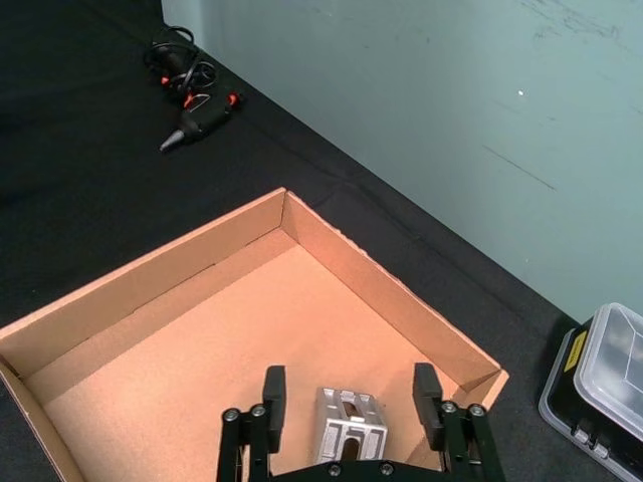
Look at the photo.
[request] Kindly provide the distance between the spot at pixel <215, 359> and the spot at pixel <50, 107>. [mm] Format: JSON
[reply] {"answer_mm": 305}
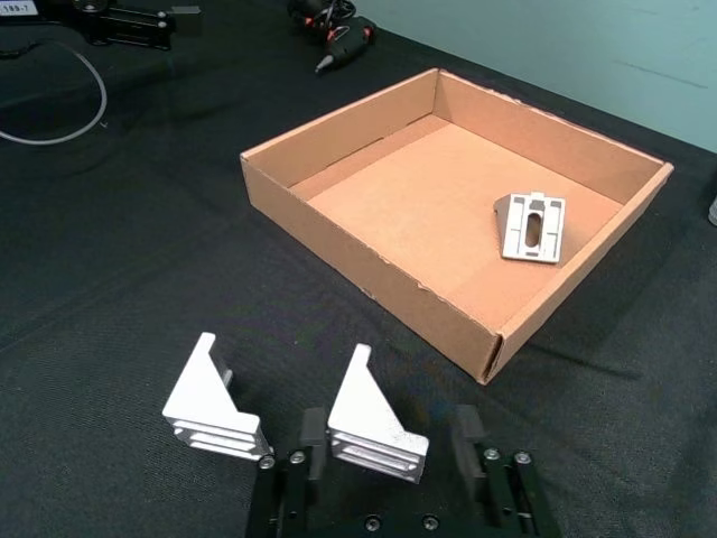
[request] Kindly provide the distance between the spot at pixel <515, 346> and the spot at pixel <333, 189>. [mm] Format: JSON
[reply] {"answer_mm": 170}
